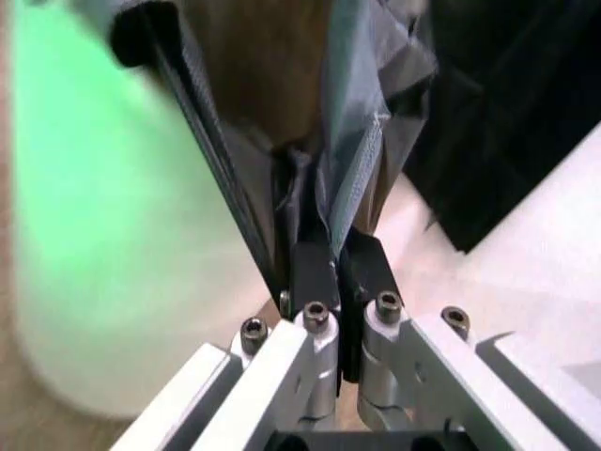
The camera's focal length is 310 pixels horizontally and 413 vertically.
The scene depth at the garbage bag at 362,132 is 120 millimetres.
The spot at 548,156 sits 396 millimetres from the camera.
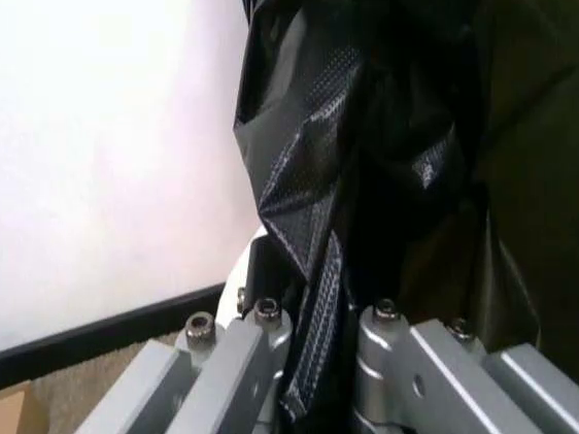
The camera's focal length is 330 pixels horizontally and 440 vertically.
The scene depth at the spot at 105,309 is 461 millimetres.
The spot at 162,149 sits 391 millimetres from the camera.
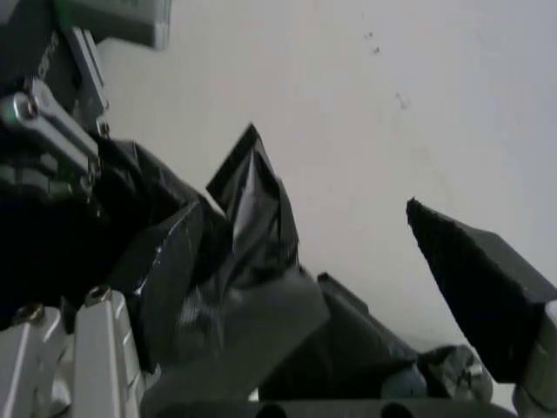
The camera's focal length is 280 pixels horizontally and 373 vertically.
The scene depth at the spot at 231,94 is 584 millimetres.
The spot at 357,287 sits 450 millimetres from the camera.
